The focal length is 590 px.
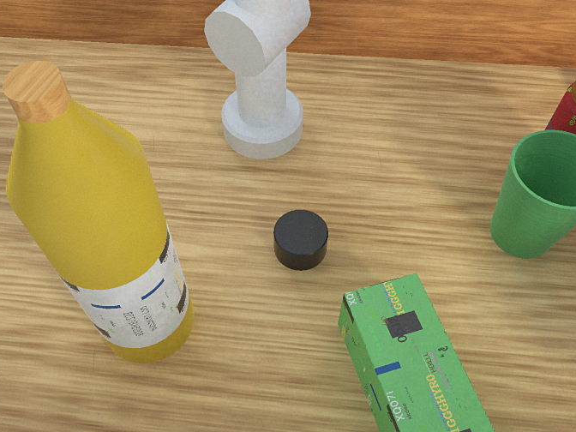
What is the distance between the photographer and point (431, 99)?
2.347ft

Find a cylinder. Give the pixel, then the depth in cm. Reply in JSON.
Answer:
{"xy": [300, 239], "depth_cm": 57.0}

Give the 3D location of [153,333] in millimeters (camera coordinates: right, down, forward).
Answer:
(-113, 99, 486)

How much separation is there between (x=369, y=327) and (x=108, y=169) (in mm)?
254

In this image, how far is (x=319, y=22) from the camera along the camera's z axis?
106.5 cm

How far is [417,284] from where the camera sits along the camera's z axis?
1.658ft

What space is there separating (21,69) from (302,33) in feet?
2.775

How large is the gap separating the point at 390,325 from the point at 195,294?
19.7 centimetres

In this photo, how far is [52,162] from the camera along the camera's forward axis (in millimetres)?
318

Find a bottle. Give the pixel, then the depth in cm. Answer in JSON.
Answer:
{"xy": [96, 216], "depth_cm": 34.0}

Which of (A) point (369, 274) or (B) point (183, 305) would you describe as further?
(A) point (369, 274)

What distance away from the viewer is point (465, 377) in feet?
1.515

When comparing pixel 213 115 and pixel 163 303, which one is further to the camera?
pixel 213 115

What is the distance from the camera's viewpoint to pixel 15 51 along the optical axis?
763mm

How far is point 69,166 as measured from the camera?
0.321 metres

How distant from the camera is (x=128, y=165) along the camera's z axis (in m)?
0.350

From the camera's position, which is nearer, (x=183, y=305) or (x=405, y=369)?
(x=405, y=369)

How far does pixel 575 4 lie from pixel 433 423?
0.834 metres

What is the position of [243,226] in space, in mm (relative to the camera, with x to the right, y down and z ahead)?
(-47, 11, 616)

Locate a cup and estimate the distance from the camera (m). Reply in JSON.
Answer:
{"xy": [554, 179], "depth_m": 0.583}
